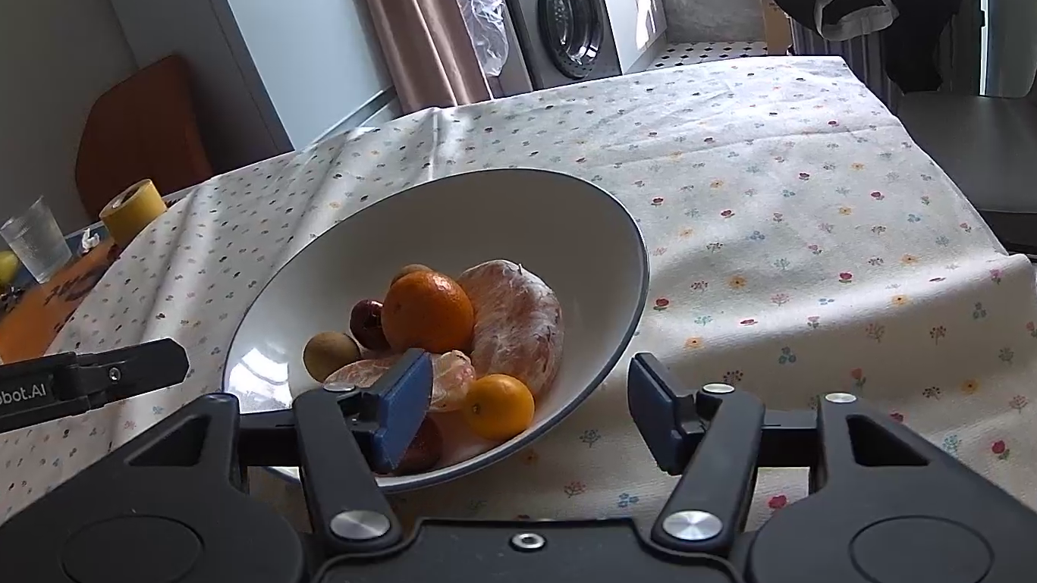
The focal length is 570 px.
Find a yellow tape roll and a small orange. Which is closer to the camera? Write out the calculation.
Yellow tape roll: pixel (138, 203), depth ≈ 53.3 cm
Small orange: pixel (428, 313), depth ≈ 24.1 cm
Compare the depths: 24.1 < 53.3
Closer: small orange
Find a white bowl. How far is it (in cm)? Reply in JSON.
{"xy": [555, 224], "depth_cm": 29.0}
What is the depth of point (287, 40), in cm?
103.1
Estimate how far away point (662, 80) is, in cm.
47.8
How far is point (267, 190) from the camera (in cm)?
52.8
